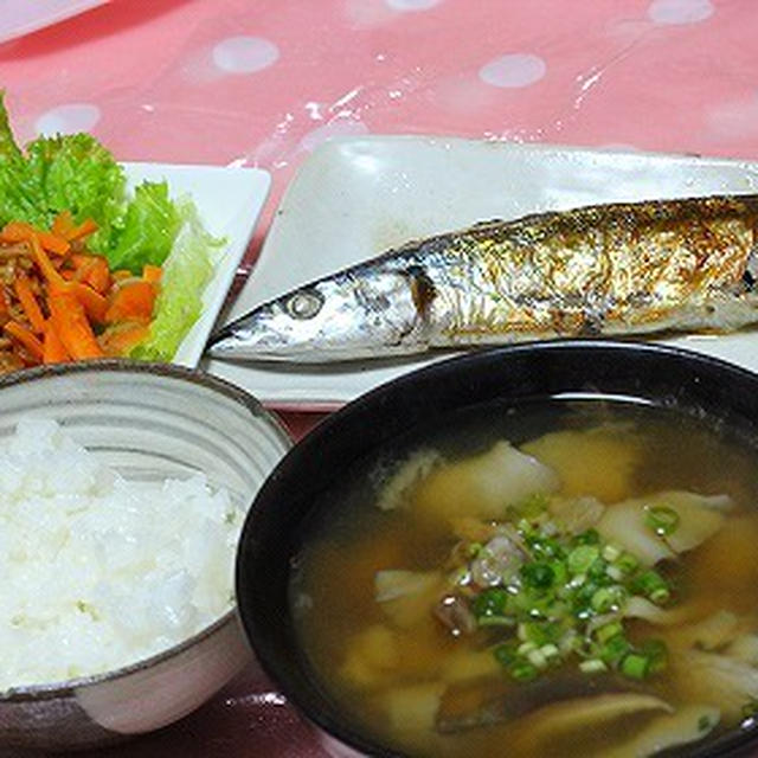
Tell me the distance between the carrot strip @ [72, 326] and the green lettuce leaf @ [180, 287].
3.9 cm
Give me the range from the camera to the white rectangular plate @ [218, 218].
86.0 cm
Guess how far the carrot strip @ [72, 326] is from the lens.
80.4 cm
